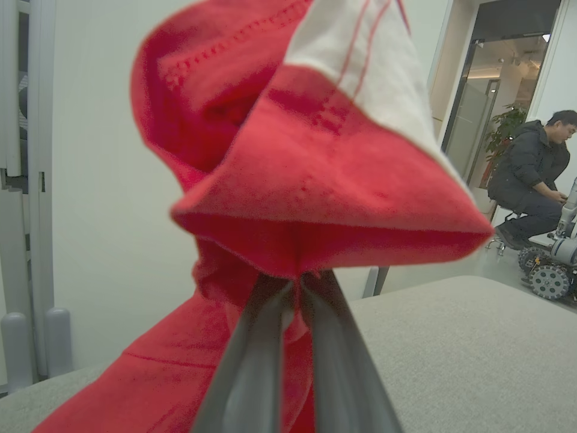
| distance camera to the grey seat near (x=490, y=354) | 17 inches. |
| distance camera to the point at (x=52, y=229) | 20 inches. |
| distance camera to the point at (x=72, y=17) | 17 inches. |
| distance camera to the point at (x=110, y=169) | 21 inches. |
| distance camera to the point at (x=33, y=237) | 20 inches. |
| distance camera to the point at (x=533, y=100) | 118 inches. |
